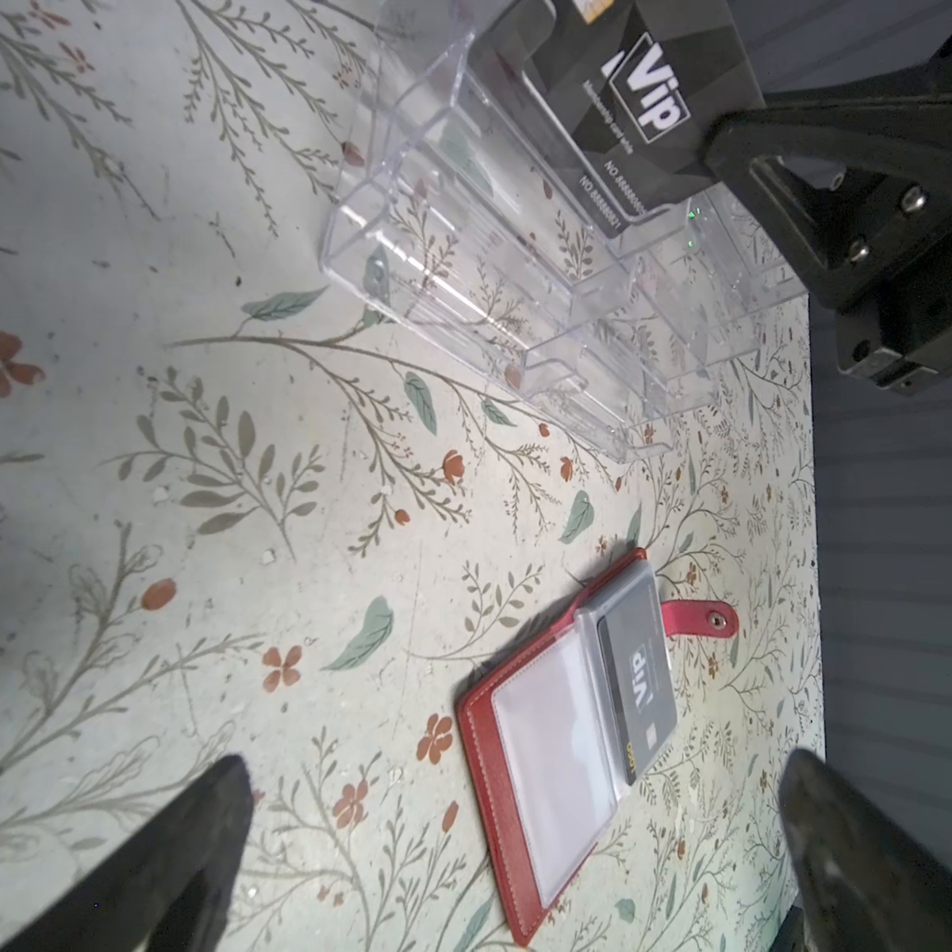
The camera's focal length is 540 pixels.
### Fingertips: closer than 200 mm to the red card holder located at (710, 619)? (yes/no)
No.

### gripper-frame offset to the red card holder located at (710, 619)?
Right by 117 mm / down by 125 mm / forward by 182 mm.

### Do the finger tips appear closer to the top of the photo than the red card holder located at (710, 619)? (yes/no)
No.

